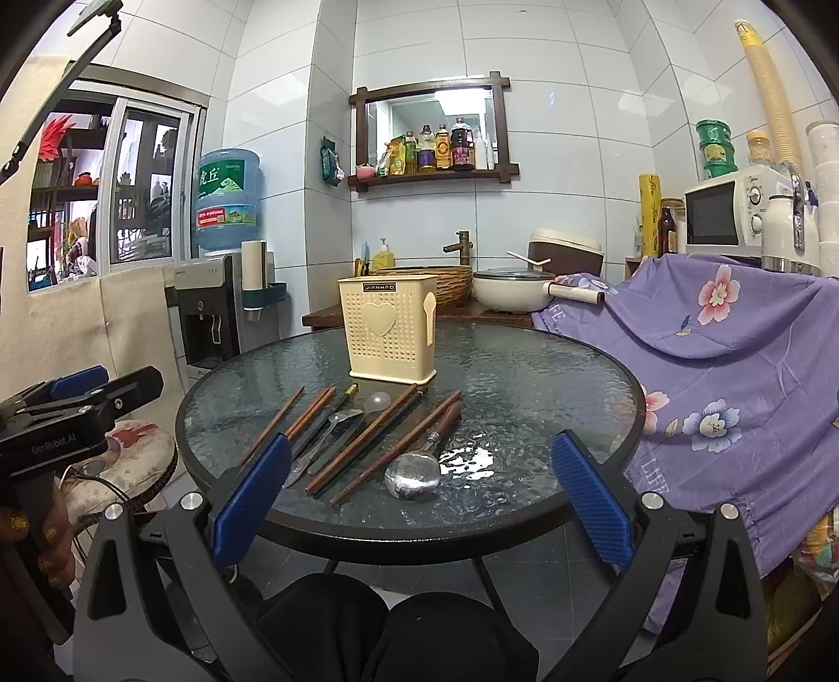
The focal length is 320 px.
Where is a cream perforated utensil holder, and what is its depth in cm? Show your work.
Pixel: (388, 328)
Edge pixels: (387, 277), (387, 380)
Size in pixels = 380 - 277 = 103 px
Actual size ≈ 15.7 cm
Depth = focal length * actual size / size in pixels = 320 * 15.7 / 103 = 48.8 cm
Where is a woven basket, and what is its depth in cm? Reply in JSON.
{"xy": [452, 278], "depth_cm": 106.1}
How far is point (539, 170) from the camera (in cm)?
121.6
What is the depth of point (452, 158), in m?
1.206
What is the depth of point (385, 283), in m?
0.449
